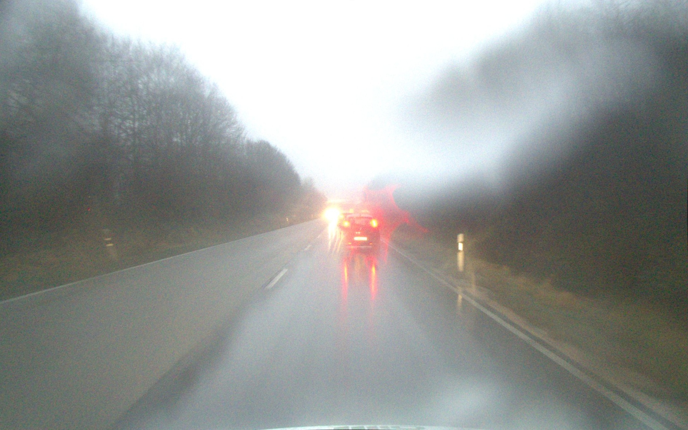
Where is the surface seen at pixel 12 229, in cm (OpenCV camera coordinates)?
(-1001, 51, 1718)

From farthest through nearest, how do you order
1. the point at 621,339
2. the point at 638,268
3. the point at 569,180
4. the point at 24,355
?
the point at 569,180 > the point at 638,268 > the point at 621,339 > the point at 24,355

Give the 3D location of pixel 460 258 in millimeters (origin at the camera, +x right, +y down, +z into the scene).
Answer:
(2940, 1189, 15360)

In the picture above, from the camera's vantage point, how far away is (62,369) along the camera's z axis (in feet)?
18.5

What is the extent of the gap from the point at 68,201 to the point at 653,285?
1949cm

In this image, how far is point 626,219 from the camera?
15339mm

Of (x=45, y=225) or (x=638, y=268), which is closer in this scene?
(x=638, y=268)

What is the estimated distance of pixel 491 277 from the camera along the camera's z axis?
13222 mm

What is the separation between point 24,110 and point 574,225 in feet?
62.7

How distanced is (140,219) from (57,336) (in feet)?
74.4

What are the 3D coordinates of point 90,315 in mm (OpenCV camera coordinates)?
(-3737, 1433, 8331)

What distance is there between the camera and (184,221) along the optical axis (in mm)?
33882

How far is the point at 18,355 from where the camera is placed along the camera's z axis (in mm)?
6013

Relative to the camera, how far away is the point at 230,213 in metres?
47.8

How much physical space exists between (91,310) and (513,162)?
2601cm

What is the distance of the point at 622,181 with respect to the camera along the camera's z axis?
15154mm

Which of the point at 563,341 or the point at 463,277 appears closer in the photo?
the point at 563,341

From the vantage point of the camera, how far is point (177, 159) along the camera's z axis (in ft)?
111

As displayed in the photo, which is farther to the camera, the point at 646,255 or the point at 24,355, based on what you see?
the point at 646,255

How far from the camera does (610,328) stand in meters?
7.67

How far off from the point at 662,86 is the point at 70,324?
17.1 meters

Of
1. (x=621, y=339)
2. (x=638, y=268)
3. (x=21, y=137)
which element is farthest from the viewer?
(x=21, y=137)

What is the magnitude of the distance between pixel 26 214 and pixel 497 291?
15479 millimetres
